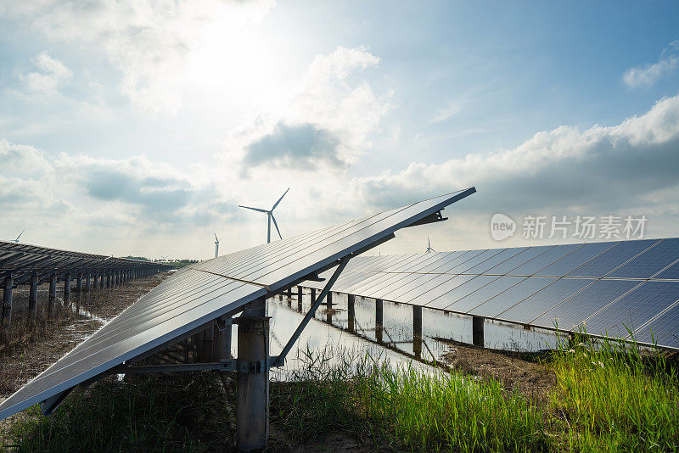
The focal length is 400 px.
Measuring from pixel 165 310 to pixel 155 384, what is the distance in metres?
2.13

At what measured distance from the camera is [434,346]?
15562 mm

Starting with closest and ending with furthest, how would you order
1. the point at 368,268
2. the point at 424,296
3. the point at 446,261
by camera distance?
the point at 424,296 < the point at 446,261 < the point at 368,268

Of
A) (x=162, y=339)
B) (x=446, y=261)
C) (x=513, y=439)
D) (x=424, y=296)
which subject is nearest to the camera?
(x=162, y=339)

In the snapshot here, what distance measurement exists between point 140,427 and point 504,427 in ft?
17.6

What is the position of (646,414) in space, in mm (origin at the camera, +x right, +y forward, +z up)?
(4093, 5289, -2508)

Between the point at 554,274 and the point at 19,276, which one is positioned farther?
the point at 19,276

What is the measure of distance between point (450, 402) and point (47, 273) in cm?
3301

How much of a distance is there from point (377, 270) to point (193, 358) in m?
17.6

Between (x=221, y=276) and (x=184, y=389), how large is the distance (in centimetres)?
303

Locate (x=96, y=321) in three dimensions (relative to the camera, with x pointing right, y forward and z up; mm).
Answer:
(-12860, 20969, -5005)

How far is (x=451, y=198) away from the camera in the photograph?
666 cm

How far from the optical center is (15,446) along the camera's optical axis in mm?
5211

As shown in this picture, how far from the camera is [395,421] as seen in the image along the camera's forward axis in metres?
6.46

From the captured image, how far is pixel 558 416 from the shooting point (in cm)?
665

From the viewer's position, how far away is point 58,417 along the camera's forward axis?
21.2ft

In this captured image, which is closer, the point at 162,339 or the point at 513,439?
the point at 162,339

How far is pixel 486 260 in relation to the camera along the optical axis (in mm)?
20984

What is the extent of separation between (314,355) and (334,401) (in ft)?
19.7

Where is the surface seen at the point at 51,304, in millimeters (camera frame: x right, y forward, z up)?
(-19725, 27141, -5316)

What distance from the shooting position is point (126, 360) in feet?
12.4

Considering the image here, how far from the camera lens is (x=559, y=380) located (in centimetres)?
741

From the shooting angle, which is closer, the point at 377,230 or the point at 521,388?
the point at 377,230
